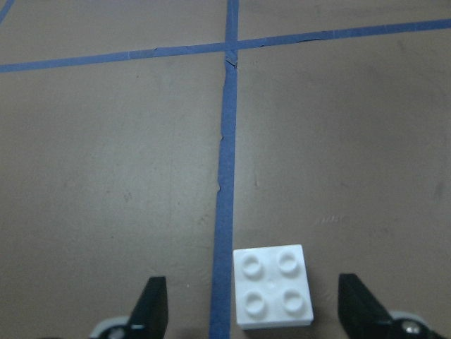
Operator: How far must I translate sideways so my jaws align with the block? (in cm) Digits only. Count left as positive.
Robot: -0.8
Operator: In the wrist-mounted camera's picture, how far above or below the tool's aim does the block appear? (in cm) Digits only. Use signs: + is up.
Robot: 0.9
